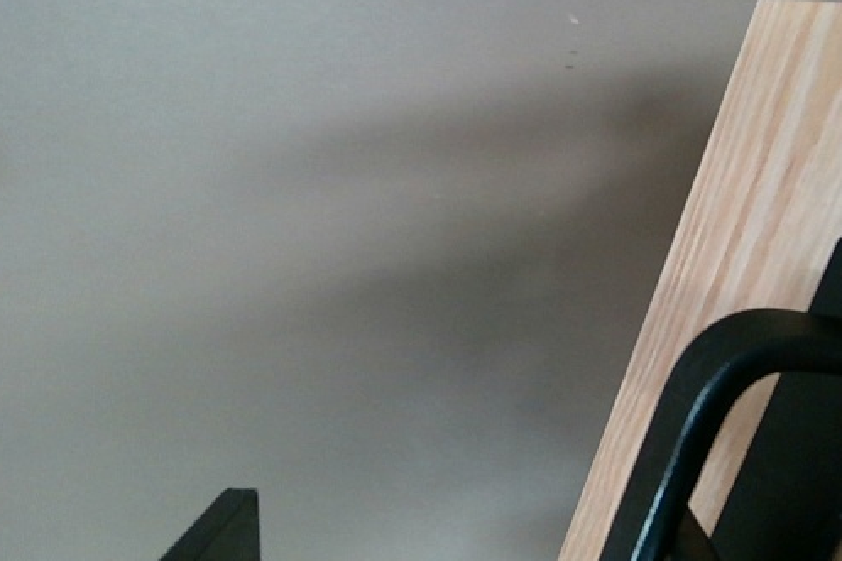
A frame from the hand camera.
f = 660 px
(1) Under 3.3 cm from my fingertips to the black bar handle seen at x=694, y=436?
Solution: no
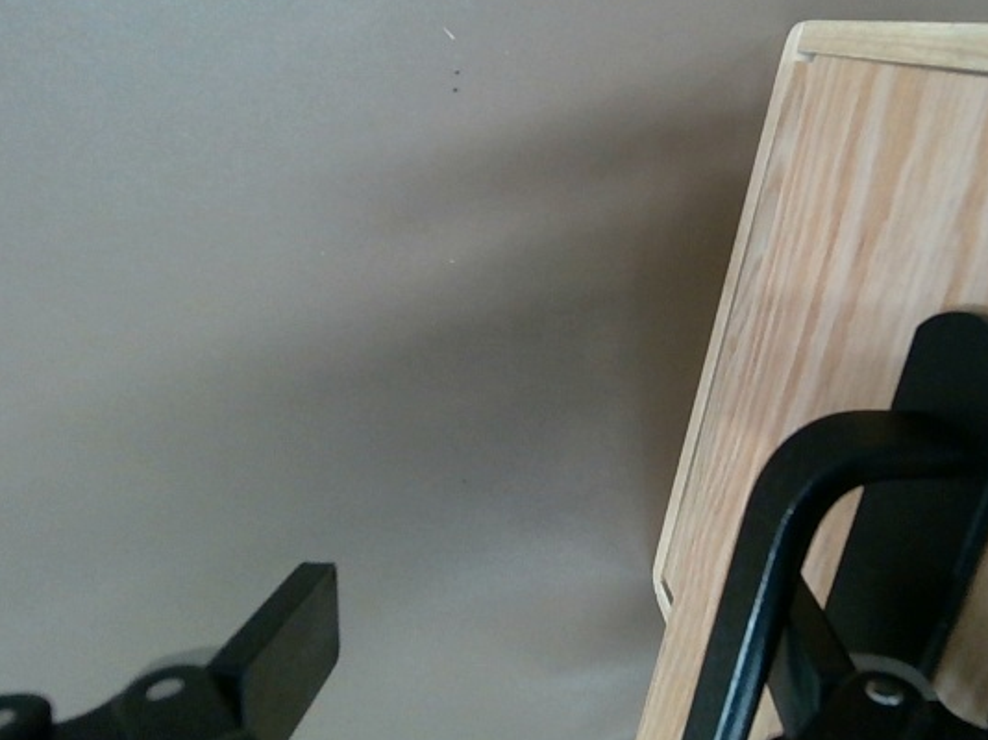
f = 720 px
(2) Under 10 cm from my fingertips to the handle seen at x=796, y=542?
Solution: yes
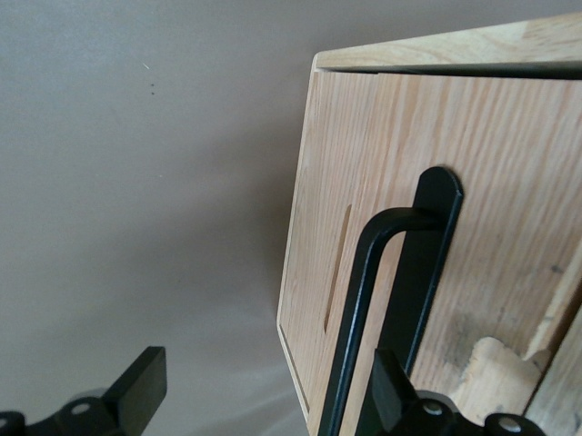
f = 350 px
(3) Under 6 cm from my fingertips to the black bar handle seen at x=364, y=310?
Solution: yes
